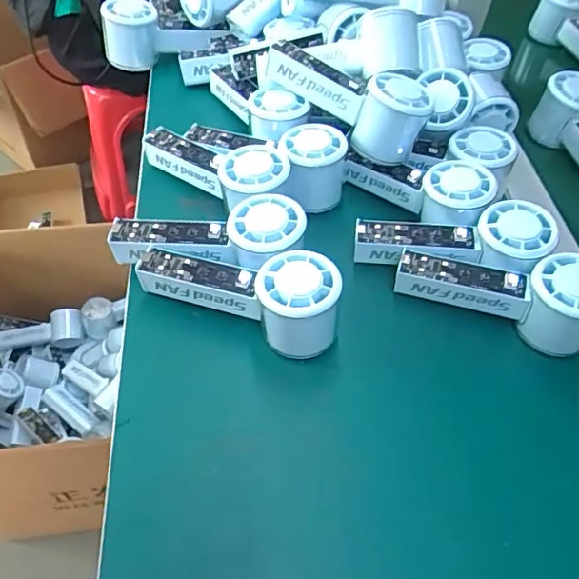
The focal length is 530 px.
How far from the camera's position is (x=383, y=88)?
43.4cm

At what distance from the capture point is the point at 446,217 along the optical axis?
1.395 feet

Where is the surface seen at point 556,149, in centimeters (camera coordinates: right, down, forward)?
(27.8, -14.5, 55.5)

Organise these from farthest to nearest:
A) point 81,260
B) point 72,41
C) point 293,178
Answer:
point 72,41, point 81,260, point 293,178

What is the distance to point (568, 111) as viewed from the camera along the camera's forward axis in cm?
52.8

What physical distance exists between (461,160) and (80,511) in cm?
78.6

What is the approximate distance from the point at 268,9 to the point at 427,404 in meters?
0.45

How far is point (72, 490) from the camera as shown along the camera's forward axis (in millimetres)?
787

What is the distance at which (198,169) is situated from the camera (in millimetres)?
463

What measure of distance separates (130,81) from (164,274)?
0.80m

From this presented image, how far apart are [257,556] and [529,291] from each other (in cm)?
26.2

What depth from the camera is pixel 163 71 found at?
60.6cm

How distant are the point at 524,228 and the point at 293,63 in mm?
236

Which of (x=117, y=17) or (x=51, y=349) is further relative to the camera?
(x=51, y=349)

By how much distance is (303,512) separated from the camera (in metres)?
0.36

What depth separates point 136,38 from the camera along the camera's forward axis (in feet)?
1.94

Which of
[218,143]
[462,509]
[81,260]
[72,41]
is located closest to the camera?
[462,509]

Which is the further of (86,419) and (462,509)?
(86,419)

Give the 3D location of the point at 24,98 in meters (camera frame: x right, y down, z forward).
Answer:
(-0.690, -0.496, 1.388)

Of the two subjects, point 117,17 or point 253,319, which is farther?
point 117,17

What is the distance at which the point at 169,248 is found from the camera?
40.5 centimetres

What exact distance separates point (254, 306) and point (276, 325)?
0.03m

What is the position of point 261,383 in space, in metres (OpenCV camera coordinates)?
(-0.020, 0.067, 0.384)
